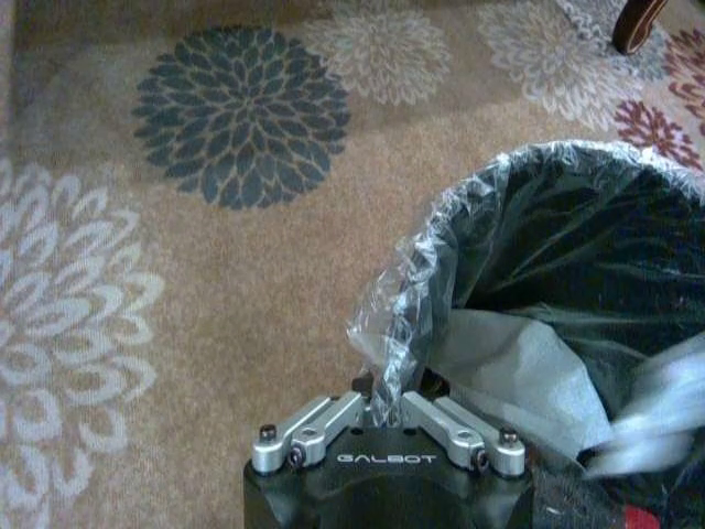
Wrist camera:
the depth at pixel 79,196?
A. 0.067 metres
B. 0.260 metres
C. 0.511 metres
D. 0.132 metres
C.
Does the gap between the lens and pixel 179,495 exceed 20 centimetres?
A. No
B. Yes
B.
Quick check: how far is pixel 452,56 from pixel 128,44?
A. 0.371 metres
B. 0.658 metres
B.
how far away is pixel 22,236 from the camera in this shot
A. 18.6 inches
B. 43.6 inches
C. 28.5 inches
A.
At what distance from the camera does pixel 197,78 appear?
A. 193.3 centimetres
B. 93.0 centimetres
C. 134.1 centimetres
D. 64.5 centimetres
D.
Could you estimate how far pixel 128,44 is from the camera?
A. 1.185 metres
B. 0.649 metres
B.
